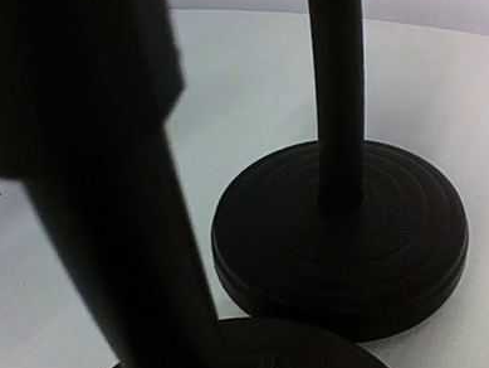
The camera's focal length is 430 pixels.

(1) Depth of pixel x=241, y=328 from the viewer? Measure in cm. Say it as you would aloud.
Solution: Thirteen centimetres
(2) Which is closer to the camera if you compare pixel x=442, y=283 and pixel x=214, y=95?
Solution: Pixel x=442, y=283
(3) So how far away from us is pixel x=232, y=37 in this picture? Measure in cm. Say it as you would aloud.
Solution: Forty-three centimetres
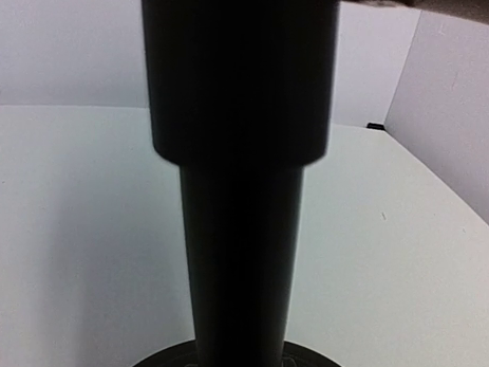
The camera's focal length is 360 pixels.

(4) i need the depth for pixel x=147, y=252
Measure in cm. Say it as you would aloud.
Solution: Twenty centimetres
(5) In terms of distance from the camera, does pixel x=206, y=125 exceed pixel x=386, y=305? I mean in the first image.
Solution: Yes
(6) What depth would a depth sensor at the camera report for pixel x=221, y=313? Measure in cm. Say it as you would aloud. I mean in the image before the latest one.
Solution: Sixteen centimetres
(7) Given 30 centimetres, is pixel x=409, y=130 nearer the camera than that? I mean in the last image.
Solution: No
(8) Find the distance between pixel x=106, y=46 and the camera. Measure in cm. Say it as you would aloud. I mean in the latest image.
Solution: Thirty-seven centimetres
